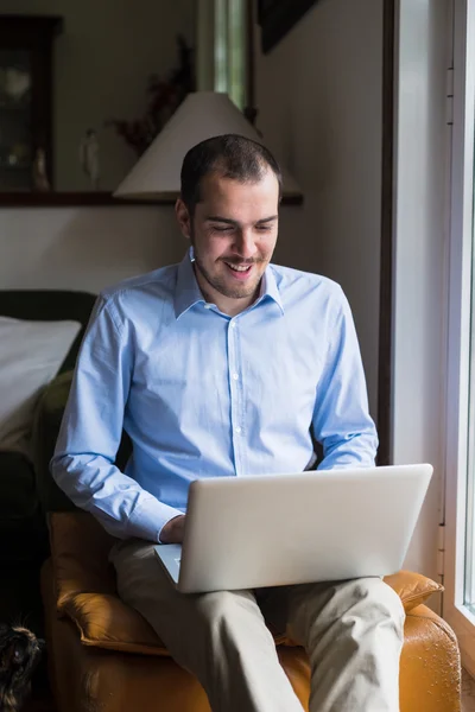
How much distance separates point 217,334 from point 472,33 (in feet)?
2.71

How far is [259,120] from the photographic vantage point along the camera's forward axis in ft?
11.6

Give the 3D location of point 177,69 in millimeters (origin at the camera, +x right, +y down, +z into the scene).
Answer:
(-350, -1676, 5910)

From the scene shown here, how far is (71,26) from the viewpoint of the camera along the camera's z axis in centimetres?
599

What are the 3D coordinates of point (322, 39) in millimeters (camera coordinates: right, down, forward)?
(223, -832, 2660)

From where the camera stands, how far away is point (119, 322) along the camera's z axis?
70.9 inches

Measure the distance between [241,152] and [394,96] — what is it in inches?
22.2

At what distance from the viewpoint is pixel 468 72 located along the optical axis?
204cm

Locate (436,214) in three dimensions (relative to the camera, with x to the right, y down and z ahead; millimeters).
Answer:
(423, -301, 2148)

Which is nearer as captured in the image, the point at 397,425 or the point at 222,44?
the point at 397,425

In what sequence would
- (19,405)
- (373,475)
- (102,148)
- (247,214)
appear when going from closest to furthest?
(373,475) → (247,214) → (19,405) → (102,148)

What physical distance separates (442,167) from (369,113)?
26 cm

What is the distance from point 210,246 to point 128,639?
655mm

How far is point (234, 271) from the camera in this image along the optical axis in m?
1.74

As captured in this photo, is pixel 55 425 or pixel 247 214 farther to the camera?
pixel 55 425

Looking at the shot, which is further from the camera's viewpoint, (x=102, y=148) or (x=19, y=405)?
(x=102, y=148)

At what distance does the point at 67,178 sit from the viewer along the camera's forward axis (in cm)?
611

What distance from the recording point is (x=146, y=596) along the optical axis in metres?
1.63

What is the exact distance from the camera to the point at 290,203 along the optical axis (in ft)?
9.66

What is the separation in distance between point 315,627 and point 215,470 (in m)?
0.38

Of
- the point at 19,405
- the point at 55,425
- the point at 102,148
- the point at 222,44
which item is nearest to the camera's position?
the point at 55,425

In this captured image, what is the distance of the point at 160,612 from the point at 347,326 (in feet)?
2.11

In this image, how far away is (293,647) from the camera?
1.65 meters
